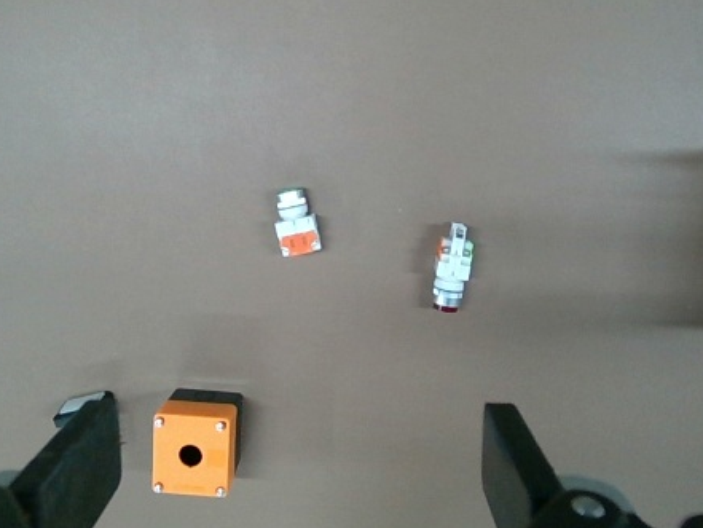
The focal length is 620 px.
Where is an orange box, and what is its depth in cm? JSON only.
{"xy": [195, 461], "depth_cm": 57.8}
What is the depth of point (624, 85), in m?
0.589
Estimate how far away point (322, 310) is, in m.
0.619
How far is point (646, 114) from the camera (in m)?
0.591
